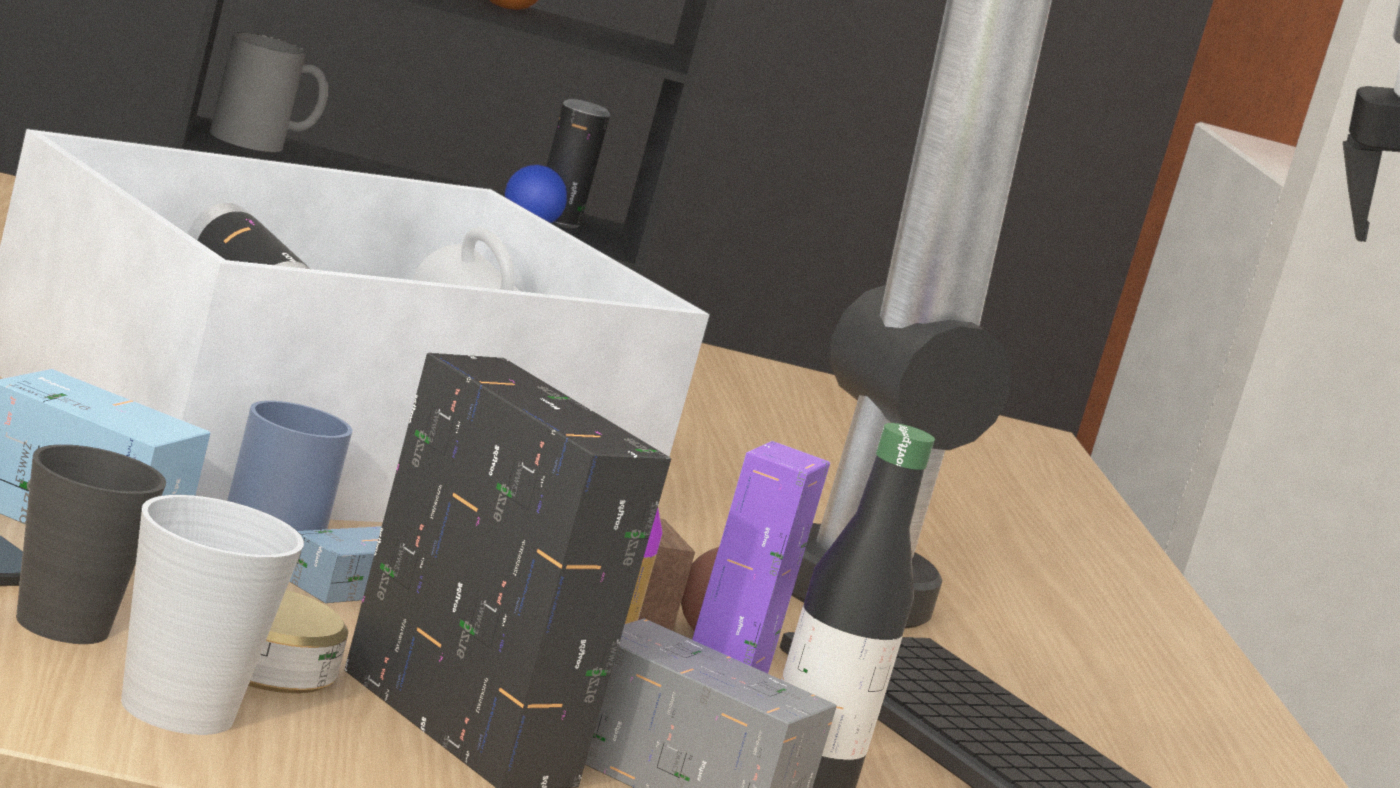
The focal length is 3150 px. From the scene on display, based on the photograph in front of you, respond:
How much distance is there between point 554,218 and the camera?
3382mm

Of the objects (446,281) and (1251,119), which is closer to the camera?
(446,281)

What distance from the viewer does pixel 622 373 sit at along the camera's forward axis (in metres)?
2.22

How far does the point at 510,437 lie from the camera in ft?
5.71

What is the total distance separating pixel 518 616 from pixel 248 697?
16.6 cm

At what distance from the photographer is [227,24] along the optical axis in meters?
4.65

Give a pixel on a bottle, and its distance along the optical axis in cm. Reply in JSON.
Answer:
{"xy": [861, 605], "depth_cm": 178.8}

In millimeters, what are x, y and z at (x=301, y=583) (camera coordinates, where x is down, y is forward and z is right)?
(118, 1964, -249)

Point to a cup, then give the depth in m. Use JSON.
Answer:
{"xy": [81, 539], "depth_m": 1.746}

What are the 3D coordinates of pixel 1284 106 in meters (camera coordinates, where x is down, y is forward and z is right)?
(-0.350, 3.831, 0.712)

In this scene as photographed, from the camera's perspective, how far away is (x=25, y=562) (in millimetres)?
1768

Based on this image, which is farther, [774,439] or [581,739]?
[774,439]

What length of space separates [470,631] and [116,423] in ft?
0.99

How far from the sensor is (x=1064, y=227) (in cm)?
483.2

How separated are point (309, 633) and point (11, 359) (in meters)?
0.53

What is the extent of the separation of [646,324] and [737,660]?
17.66 inches

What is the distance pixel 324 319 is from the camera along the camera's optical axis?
2058mm

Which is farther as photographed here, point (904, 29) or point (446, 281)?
point (904, 29)

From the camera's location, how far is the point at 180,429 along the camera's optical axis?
194.5 centimetres
